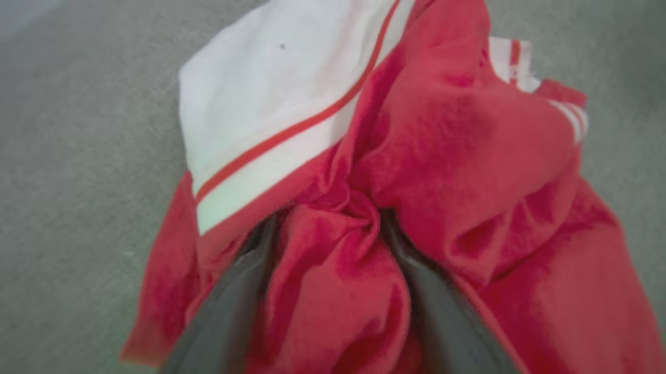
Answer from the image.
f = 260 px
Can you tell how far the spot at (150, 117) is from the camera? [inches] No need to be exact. 5
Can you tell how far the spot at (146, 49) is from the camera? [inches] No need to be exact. 5
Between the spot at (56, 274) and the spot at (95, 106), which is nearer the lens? spot at (56, 274)
